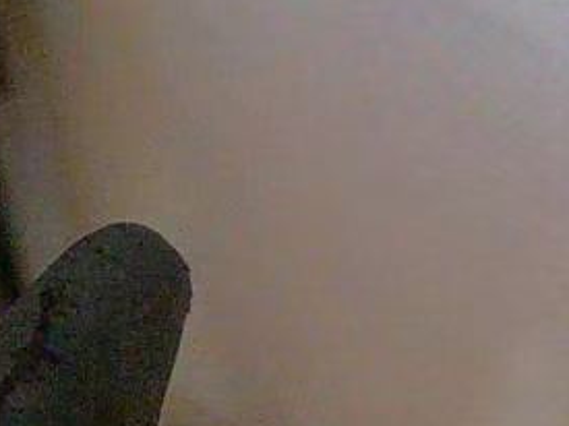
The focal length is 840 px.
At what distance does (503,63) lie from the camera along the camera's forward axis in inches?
11.25

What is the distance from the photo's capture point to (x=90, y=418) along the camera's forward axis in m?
0.075

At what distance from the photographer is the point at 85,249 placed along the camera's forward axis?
0.094 metres

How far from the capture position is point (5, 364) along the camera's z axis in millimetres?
72

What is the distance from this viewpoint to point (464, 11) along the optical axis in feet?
0.944

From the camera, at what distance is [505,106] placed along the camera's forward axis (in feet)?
0.969

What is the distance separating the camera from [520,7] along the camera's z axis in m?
0.269

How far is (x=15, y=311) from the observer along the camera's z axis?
0.082 metres
